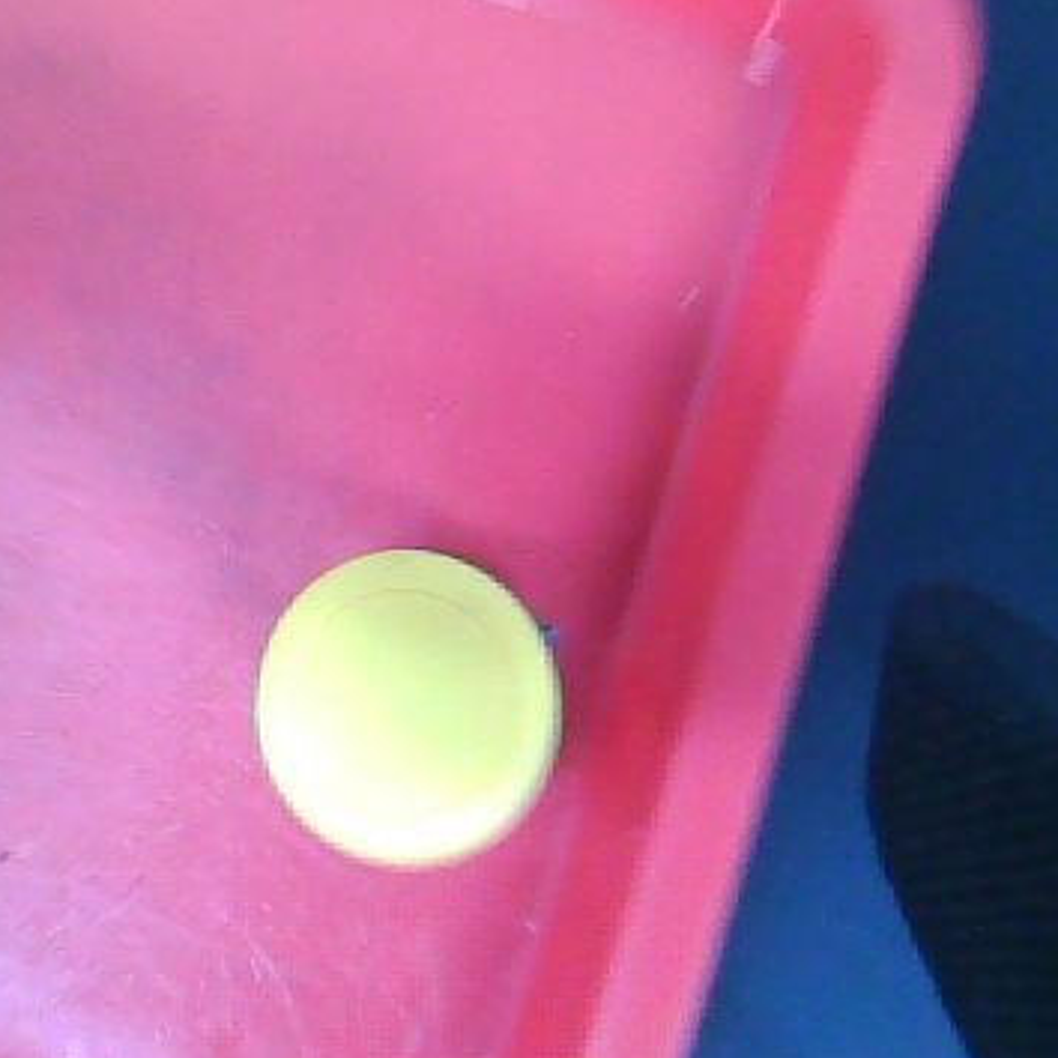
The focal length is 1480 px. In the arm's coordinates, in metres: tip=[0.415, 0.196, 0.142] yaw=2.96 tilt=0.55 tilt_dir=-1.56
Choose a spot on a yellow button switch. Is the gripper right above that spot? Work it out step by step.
Yellow button switch: at (410, 688)
Spot straight below the gripper: (418, 658)
Offset right in the picture ≈ -0.001 m
Offset up in the picture ≈ -0.004 m
Picture right, in the arm's axes = (cos(yaw), sin(yaw)) = (cos(2.96), sin(2.96)) = (-0.984, 0.181)
Picture up, in the arm's axes = (-sin(yaw), cos(yaw)) = (-0.181, -0.984)
Move = offset right * picture right + offset up * picture up = -0.001 * (-0.984, 0.181) + (-0.004) * (-0.181, -0.984) = (0.002, 0.004) m
Goal = tip + move = (0.415, 0.196) + (0.002, 0.004) = (0.417, 0.200) m
Distance to move = sqrt(0.002^2 + 0.004^2) = 0.004 m
Lined up (within 0.02 m)? 0.004 < 0.02, so yes
